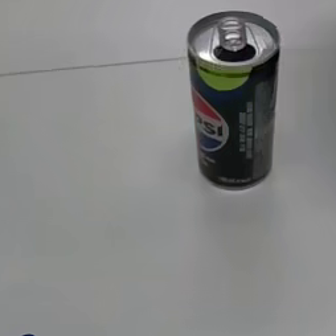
wondering how long the can near 232,103 is
A: 23 centimeters
B: 11 centimeters
B
Could you tell me the width of the can near 232,103?
A: 2 centimeters
B: 3 centimeters
C: 5 centimeters
D: 9 centimeters
C
Need depth of the can near 232,103 from the camera.
A: 30 centimeters
B: 58 centimeters
C: 215 centimeters
D: 111 centimeters
A
